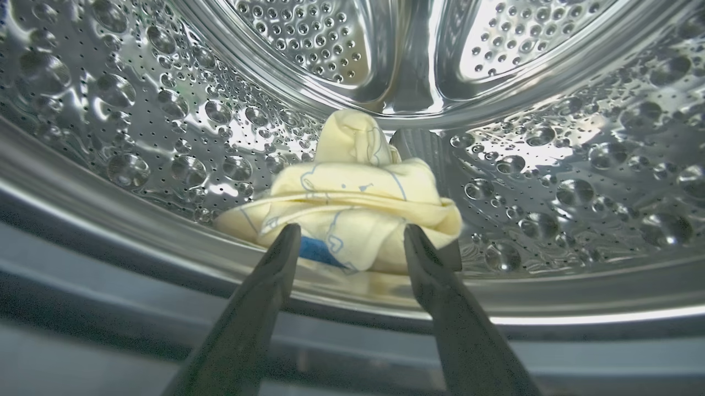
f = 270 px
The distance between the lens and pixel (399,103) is 319 mm.
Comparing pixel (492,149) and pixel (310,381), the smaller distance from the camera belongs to pixel (310,381).
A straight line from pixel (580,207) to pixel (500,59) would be 170 mm long.
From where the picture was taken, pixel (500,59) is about 275 mm away.
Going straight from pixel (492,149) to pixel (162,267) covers 279 mm.
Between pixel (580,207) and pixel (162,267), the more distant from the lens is pixel (580,207).
